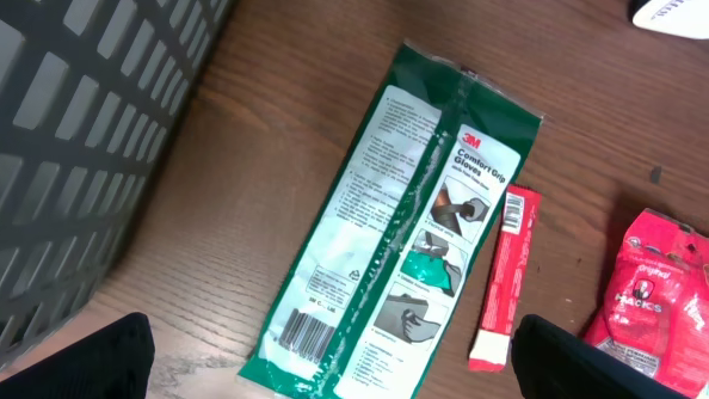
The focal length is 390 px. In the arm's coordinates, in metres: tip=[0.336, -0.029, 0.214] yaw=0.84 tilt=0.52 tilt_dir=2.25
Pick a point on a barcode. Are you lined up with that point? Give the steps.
Barcode: pixel (307, 333)
Going straight down, the gripper lands at: (303, 257)
Gap right in the picture ≈ 0.004 m
Gap up in the picture ≈ -0.060 m
Picture right, in the arm's axes = (cos(yaw), sin(yaw)) = (cos(0.84), sin(0.84)) = (0.667, 0.745)
Picture up, in the arm's axes = (-sin(yaw), cos(yaw)) = (-0.745, 0.667)
Move = gap right × picture right + gap up × picture up = 0.004 × (0.667, 0.745) + (-0.060) × (-0.745, 0.667) = (0.047, -0.037) m
Target = tip + move = (0.336, -0.029) + (0.047, -0.037) = (0.383, -0.066) m
Distance to move = √(0.047² + (-0.037)²) = 0.060 m
Lined up (within 0.02 m)? 0.060 ≥ 0.02, so no
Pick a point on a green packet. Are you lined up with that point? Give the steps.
Green packet: pixel (357, 319)
Going straight down, the gripper lands at: (303, 257)
Gap right in the picture ≈ 0.043 m
Gap up in the picture ≈ -0.048 m
Picture right, in the arm's axes = (cos(yaw), sin(yaw)) = (cos(0.84), sin(0.84)) = (0.667, 0.745)
Picture up, in the arm's axes = (-sin(yaw), cos(yaw)) = (-0.745, 0.667)
Move = gap right × picture right + gap up × picture up = 0.043 × (0.667, 0.745) + (-0.048) × (-0.745, 0.667) = (0.064, 0.000) m
Target = tip + move = (0.336, -0.029) + (0.064, 0.000) = (0.400, -0.029) m
Distance to move = √(0.064² + 0.000²) = 0.064 m
Lined up (within 0.02 m)? 0.064 ≥ 0.02, so no
